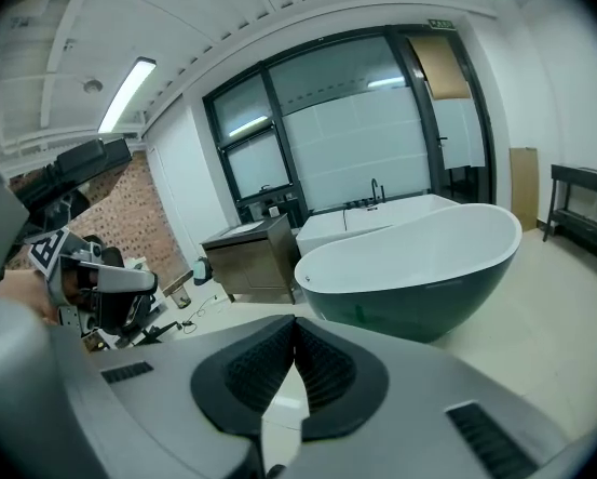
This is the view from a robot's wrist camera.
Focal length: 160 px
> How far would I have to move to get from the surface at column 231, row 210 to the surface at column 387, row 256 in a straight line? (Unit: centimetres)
190.1 cm.
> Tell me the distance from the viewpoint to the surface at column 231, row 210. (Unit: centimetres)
208.1 cm.
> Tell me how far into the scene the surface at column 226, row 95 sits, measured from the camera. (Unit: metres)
1.654 m.
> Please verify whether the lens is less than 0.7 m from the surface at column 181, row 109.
Nope.
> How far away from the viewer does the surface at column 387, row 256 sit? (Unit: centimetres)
104.5 cm.
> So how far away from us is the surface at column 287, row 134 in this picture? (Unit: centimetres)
168.8 cm.
